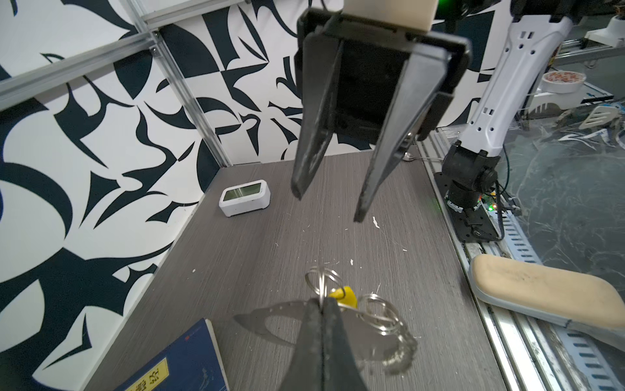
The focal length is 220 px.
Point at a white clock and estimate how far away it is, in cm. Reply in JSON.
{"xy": [246, 197], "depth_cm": 61.9}
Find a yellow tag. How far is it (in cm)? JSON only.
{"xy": [157, 373], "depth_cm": 37.9}
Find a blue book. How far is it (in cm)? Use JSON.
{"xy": [187, 367], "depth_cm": 37.8}
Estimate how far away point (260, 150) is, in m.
0.86
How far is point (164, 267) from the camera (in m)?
0.57
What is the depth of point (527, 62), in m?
0.33
